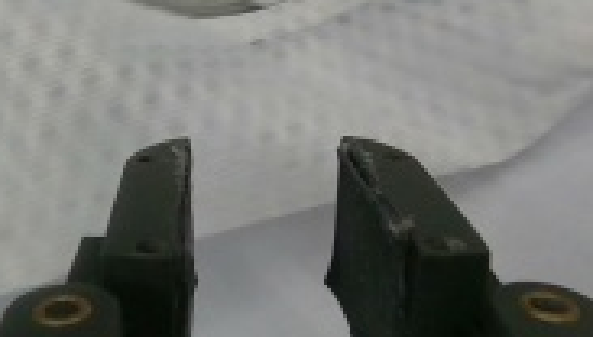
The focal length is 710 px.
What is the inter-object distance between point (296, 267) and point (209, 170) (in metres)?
0.032

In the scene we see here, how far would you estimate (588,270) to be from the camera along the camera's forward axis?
0.160 metres

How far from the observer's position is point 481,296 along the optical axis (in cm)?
7.6

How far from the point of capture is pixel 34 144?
16.7 centimetres

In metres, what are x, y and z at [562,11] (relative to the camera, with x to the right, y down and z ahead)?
(0.070, -0.042, 0.196)

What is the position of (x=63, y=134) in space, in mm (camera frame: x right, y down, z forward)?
(-58, -8, 170)

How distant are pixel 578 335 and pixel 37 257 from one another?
0.122 m

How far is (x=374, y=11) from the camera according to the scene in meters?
0.205

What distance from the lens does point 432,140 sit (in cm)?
18.3

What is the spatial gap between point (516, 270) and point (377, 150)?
7.8 centimetres

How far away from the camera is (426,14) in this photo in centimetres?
20.2

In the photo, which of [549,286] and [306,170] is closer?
[549,286]

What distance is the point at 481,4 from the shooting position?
201mm

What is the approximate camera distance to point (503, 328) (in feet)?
0.231

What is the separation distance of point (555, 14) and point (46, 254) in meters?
0.145

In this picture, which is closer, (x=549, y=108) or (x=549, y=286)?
(x=549, y=286)

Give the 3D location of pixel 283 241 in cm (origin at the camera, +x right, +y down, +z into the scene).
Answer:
(-0.4, 1.8, 17.4)

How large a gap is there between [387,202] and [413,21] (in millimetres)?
127

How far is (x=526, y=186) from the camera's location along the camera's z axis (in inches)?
6.81

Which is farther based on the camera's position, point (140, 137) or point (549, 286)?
point (140, 137)
